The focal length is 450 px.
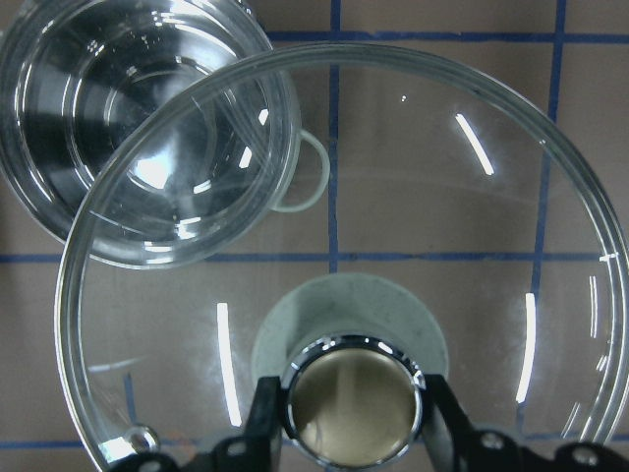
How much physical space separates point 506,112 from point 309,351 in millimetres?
127

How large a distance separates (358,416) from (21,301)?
526 mm

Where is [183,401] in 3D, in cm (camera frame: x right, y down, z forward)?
(-16.4, 20.2, 54.3)

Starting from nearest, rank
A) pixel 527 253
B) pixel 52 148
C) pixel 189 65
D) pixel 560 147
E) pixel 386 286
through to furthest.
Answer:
pixel 386 286
pixel 560 147
pixel 52 148
pixel 189 65
pixel 527 253

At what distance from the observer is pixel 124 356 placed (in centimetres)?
53.3

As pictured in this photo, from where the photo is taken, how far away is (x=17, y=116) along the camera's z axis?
366 millimetres

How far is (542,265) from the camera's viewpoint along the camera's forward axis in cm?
52.4

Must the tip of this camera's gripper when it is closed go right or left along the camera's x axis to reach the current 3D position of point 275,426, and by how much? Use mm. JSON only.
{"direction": "left", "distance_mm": 24}

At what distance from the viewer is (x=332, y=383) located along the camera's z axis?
0.135 m

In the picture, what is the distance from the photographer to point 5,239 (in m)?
0.507

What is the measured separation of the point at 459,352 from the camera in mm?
543

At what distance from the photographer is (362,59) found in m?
0.183

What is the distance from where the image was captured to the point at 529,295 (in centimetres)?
53.1

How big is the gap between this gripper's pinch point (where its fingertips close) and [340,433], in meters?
0.025

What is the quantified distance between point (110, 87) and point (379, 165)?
0.282 meters

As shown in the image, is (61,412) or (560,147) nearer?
(560,147)

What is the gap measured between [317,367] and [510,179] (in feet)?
1.432

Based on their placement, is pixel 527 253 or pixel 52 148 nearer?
pixel 52 148

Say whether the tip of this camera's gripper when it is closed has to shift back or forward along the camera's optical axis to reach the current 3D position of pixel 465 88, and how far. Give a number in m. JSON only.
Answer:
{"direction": "forward", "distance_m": 0.025}

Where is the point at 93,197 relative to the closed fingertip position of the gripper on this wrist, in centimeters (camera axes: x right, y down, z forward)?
(-10.5, -7.5, 2.9)

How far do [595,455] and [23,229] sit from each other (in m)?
0.567

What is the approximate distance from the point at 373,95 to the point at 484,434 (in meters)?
0.420

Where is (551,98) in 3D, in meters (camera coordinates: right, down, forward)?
(0.249, -0.144, 0.487)

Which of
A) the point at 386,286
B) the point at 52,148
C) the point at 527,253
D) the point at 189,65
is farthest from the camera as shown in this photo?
the point at 527,253

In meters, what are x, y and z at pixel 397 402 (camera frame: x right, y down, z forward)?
(0.023, 0.050, 0.135)

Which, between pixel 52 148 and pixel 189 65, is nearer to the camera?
pixel 52 148

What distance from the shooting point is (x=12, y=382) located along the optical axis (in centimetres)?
54.0
